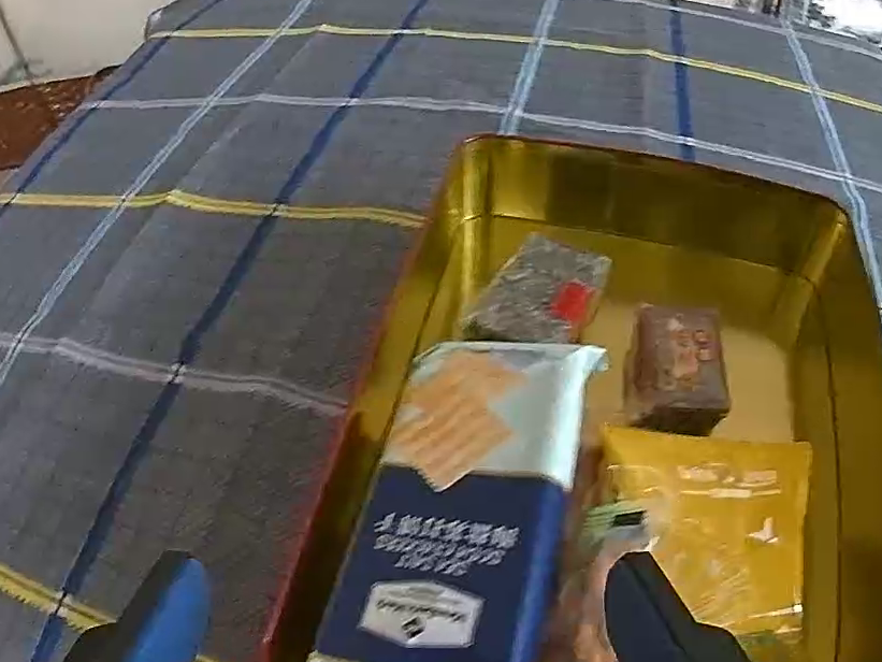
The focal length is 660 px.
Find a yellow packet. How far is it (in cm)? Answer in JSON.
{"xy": [721, 529], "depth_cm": 16.8}
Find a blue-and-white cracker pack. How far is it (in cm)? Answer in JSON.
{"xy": [463, 529], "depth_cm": 16.8}
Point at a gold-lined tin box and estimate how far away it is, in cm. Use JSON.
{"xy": [861, 432], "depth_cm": 19.6}
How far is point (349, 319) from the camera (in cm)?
27.8
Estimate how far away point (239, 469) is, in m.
0.241
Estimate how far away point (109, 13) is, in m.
1.027
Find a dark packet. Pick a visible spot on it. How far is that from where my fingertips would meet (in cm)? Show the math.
Where the fingertips would meet: at (404, 560), depth: about 13.1 cm
Dark packet: at (538, 292), depth: about 24.1 cm
Forward = object depth - fingertip depth = 24.1 - 13.1 = 11.0 cm
Right of the fingertips: about 5.0 cm
Down from the fingertips: about -7.0 cm
Distance = sqrt(forward^2 + right^2 + down^2) = sqrt(11.0^2 + 5.0^2 + (-7.0)^2) = 14.0 cm
